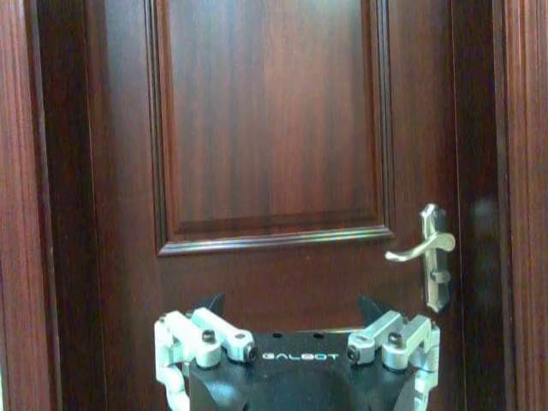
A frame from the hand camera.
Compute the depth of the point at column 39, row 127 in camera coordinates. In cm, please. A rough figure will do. 43 centimetres
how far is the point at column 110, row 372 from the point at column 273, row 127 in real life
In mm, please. 462 millimetres
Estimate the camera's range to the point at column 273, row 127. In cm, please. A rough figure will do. 52 centimetres
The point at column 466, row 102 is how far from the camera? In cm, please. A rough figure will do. 46 centimetres
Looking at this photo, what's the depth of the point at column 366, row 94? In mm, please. 508 millimetres
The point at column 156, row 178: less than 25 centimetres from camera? No
